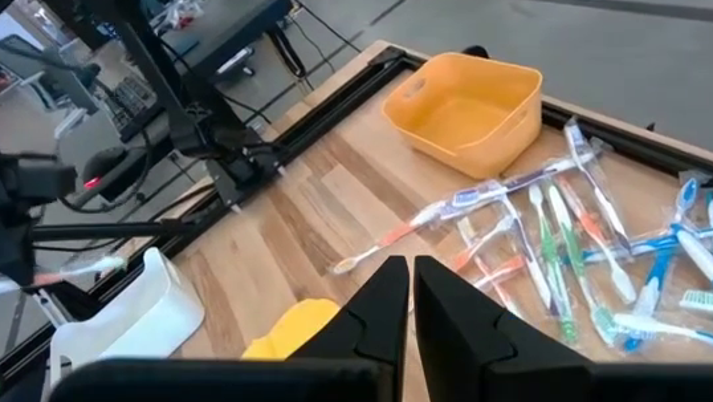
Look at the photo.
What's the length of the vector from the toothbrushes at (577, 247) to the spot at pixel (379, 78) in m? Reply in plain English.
About 0.517 metres apart.

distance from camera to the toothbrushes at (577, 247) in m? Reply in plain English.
About 0.421 metres.

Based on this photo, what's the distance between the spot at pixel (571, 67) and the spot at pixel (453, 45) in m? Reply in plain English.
It's about 0.750 metres.

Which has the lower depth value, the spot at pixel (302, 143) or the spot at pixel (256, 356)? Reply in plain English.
That would be the spot at pixel (256, 356).

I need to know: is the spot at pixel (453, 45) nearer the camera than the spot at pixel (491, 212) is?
No.

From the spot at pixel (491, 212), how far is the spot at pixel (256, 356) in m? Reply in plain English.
Just about 0.333 metres.

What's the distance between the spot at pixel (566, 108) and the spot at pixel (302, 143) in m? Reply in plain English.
~0.452 metres

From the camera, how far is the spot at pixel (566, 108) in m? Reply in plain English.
Roughly 0.549 metres.

